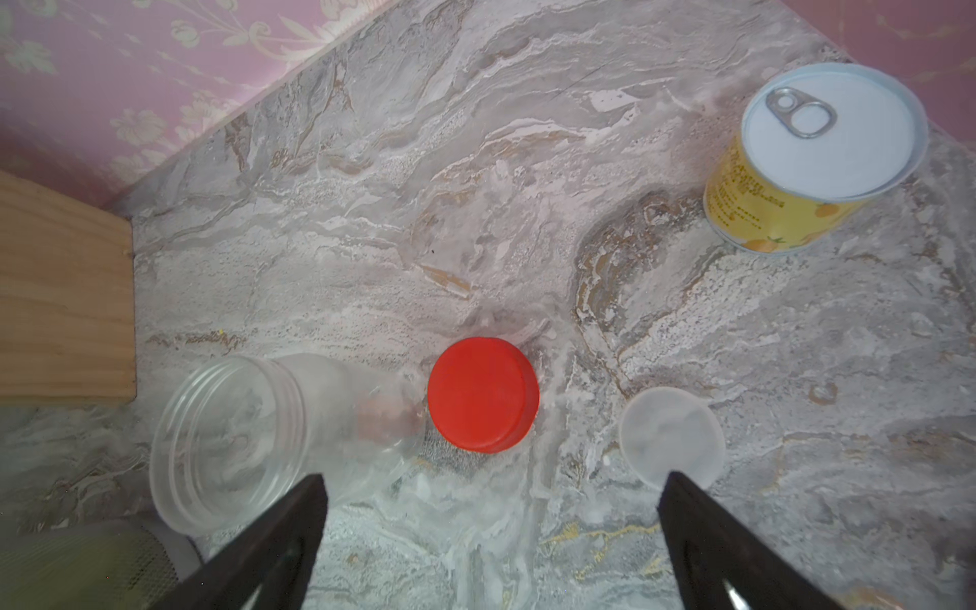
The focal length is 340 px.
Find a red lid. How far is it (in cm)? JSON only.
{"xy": [483, 393], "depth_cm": 21.1}
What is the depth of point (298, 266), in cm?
31.4
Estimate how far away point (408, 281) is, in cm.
28.0
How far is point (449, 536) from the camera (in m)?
0.224
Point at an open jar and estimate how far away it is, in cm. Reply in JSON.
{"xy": [238, 439], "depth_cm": 14.3}
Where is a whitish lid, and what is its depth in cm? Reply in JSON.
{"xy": [670, 435], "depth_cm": 20.2}
